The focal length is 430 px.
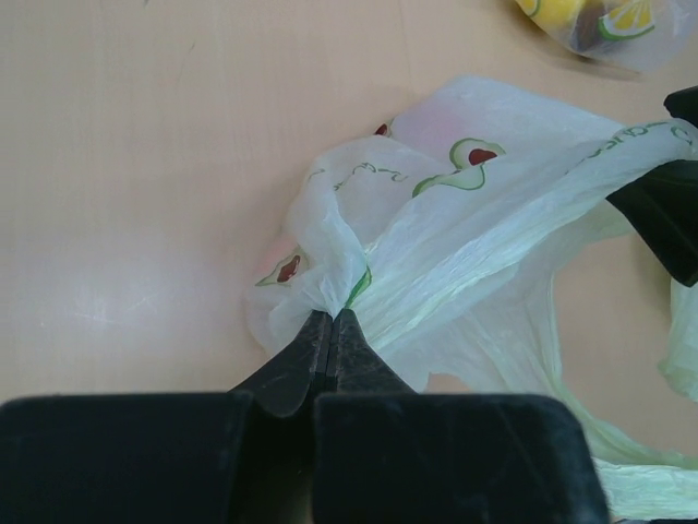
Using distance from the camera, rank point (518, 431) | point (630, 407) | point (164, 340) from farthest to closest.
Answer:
point (630, 407)
point (164, 340)
point (518, 431)

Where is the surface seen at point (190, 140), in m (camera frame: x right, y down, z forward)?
(-0.137, -0.109, 0.361)

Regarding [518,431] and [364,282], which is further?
[364,282]

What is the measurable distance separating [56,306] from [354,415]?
348 mm

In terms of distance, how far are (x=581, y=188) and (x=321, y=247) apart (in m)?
0.134

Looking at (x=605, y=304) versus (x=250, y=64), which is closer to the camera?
(x=250, y=64)

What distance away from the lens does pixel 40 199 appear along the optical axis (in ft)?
1.034

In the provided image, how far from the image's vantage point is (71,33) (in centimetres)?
34.3

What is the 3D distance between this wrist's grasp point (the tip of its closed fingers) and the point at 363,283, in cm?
1.9

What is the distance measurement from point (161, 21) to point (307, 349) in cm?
38.9

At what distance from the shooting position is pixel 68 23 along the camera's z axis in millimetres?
343

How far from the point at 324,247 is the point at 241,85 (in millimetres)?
284

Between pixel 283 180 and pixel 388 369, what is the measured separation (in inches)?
12.45

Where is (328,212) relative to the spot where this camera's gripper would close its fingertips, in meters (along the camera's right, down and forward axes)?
(-0.004, -0.039, 0.024)

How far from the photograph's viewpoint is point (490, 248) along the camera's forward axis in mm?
189

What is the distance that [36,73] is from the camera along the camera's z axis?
32.9cm

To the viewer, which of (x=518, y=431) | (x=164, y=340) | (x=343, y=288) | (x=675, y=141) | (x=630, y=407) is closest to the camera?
(x=518, y=431)

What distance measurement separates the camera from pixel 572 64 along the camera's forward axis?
54.1 cm

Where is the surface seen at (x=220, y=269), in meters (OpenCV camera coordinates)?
(-0.108, 0.001, 0.352)

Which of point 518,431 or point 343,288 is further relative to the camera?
point 343,288

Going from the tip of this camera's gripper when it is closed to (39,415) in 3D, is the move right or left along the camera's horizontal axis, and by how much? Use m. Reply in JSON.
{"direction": "left", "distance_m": 0.019}

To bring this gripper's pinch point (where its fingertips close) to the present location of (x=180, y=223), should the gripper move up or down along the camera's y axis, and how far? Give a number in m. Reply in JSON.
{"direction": "up", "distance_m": 0.053}

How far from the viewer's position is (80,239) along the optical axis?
319 mm

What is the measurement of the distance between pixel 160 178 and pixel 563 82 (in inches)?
19.14

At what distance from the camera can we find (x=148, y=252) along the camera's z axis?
0.335 meters

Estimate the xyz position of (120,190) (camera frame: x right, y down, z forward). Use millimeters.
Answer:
(-183, -62, 335)

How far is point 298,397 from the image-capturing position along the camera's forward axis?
74 millimetres
